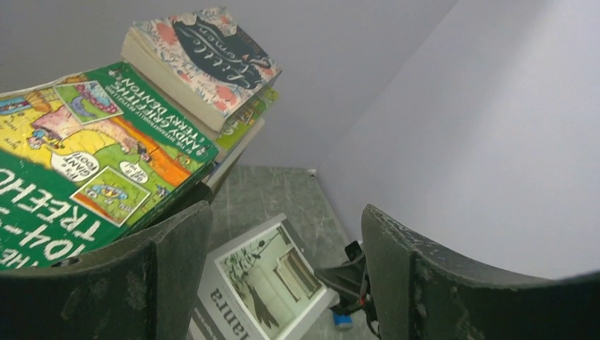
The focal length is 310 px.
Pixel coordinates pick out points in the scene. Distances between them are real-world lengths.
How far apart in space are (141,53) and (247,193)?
632mm

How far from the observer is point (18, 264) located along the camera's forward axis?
17.0cm

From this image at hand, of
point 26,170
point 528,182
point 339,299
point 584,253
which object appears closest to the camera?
point 26,170

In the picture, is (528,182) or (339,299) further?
(528,182)

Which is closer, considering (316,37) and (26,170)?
(26,170)

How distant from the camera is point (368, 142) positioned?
1007 mm

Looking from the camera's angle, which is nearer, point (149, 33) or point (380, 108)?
point (149, 33)

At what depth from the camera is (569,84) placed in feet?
2.03

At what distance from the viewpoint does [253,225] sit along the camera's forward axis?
844mm

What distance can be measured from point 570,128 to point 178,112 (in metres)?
0.74

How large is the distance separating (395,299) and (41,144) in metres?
0.25

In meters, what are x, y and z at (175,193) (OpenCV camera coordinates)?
(-0.111, 0.019, 0.273)

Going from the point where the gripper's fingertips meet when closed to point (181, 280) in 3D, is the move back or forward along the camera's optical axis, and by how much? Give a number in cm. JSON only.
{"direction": "back", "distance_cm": 4.0}

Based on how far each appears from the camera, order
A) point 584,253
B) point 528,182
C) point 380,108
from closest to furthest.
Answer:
point 584,253 < point 528,182 < point 380,108

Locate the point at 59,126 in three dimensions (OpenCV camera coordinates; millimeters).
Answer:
(-182, -34, 230)

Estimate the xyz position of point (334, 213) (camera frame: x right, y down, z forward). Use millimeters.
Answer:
(122, 145, 1068)

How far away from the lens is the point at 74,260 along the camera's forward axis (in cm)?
7.8

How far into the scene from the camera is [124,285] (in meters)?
0.07

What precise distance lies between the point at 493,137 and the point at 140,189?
0.77m

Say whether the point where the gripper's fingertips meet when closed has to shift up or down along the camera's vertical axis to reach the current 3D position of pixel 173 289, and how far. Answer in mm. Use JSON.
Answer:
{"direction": "down", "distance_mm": 22}

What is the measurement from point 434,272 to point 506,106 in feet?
2.61

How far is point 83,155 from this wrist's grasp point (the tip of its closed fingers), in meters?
0.18

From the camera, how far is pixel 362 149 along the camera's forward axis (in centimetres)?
102.3

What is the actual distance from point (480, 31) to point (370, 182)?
50.4cm

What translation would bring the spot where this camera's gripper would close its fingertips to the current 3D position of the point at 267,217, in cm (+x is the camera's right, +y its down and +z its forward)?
(-8.7, 11.6, 73.8)

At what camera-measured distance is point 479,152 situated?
0.74 m

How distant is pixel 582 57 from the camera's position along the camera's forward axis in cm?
60.6
